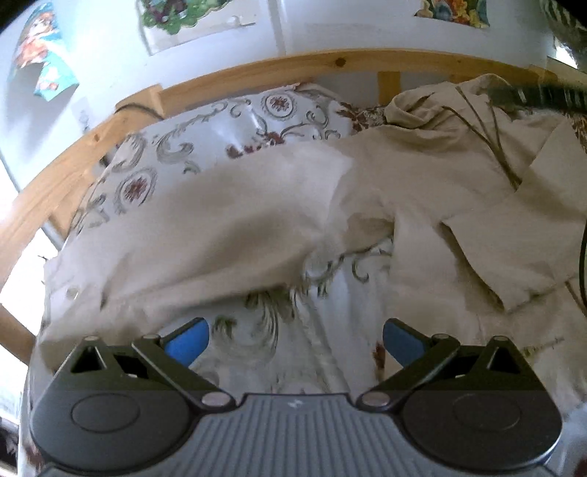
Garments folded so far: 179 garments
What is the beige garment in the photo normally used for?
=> Being worn as clothing
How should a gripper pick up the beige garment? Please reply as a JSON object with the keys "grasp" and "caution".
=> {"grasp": "pinch a fold of the fabric gently and lift slowly", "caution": "avoid catching the sheet underneath"}
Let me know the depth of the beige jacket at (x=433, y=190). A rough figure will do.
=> approximately 15 in
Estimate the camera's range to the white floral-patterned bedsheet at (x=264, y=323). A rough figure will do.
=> approximately 10 in
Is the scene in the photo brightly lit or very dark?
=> Brightly lit
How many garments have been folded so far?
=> 179 garments
